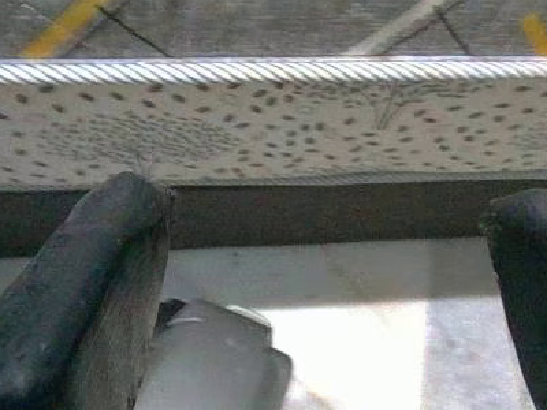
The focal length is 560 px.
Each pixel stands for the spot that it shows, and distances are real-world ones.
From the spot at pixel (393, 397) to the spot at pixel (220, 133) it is 39.6 cm.
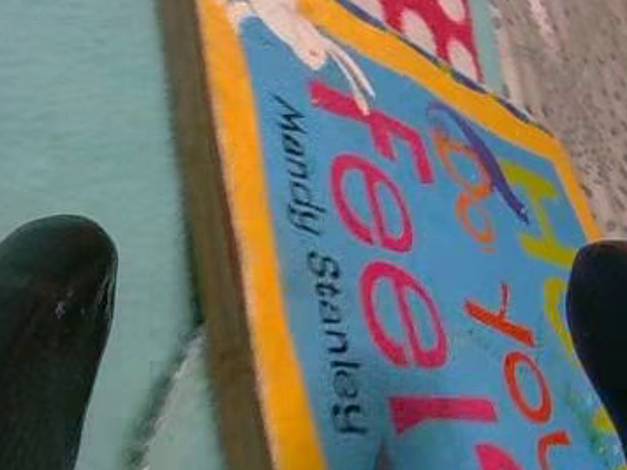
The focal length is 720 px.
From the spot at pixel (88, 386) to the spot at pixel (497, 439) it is 8.3 cm.
